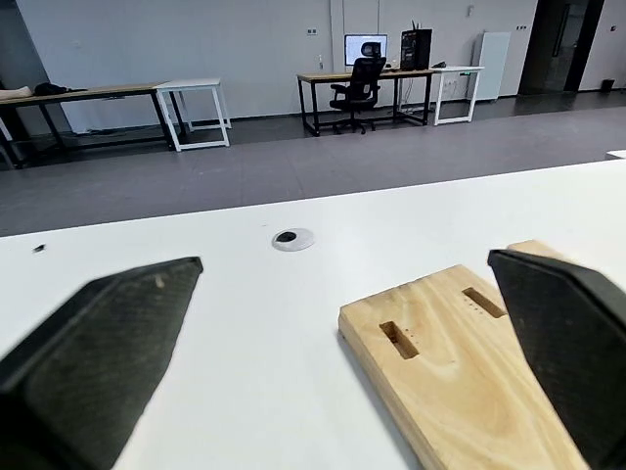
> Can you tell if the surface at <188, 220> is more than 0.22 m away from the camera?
Yes.
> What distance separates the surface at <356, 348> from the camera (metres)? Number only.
0.24
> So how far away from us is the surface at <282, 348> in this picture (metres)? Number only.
0.26
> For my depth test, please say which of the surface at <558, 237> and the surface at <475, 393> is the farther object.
surface at <558, 237>
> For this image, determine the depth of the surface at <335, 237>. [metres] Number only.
0.42
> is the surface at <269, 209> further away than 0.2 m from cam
Yes.
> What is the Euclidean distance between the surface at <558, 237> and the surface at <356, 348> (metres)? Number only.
0.36
